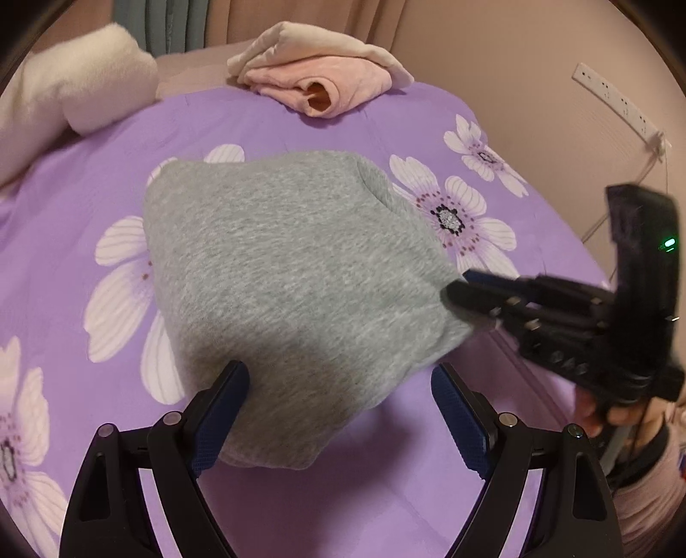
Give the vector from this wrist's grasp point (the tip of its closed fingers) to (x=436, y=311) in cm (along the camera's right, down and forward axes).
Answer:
(5.9, -2.4, 2.8)

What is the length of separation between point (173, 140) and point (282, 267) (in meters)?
0.27

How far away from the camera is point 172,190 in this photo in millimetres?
148

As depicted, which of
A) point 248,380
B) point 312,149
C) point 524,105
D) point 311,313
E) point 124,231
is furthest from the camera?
point 524,105

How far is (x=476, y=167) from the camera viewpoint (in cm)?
42.2

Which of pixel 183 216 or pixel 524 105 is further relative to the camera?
pixel 524 105

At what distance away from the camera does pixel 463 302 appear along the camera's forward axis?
154 mm

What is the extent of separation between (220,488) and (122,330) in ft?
0.46

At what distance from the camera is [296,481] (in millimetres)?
129

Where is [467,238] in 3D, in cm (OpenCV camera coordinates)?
(15.0, -6.6, 28.7)

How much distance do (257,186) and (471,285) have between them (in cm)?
15.1

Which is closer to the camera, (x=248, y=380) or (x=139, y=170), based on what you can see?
(x=248, y=380)

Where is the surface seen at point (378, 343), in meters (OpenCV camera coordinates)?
(0.019, 0.026, 0.137)

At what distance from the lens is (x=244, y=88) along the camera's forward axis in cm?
34.4

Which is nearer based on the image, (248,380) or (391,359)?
(248,380)

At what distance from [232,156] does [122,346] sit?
236 mm

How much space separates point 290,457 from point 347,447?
5.2 centimetres

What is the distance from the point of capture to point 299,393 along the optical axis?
11.6 centimetres

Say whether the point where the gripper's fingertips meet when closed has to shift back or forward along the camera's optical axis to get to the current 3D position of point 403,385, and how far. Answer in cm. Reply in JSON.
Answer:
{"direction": "forward", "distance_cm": 4.4}

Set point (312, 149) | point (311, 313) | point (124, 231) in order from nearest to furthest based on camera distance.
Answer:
point (311, 313), point (124, 231), point (312, 149)

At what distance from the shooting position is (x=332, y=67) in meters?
0.26

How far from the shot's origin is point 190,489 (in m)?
0.04

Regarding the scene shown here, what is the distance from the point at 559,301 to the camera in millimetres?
140

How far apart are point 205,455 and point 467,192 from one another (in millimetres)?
423

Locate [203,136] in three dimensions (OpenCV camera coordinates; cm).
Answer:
(-17.2, -19.5, 25.3)

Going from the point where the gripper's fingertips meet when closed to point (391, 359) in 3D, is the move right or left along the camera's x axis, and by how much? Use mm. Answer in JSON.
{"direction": "right", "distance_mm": 26}

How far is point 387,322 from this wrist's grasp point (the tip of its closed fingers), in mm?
34
